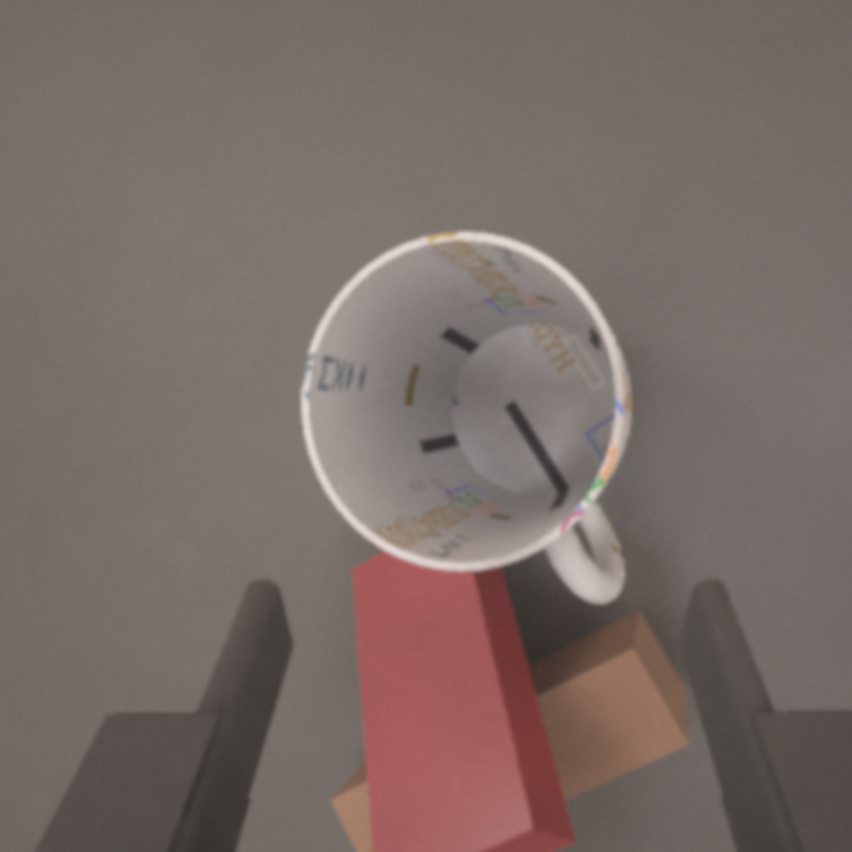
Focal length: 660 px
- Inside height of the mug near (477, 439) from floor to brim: 0.112 m
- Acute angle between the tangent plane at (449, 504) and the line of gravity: 3 degrees
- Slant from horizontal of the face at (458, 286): 88 degrees
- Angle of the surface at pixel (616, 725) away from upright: 90 degrees
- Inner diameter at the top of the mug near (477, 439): 0.087 m
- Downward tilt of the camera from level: 69 degrees
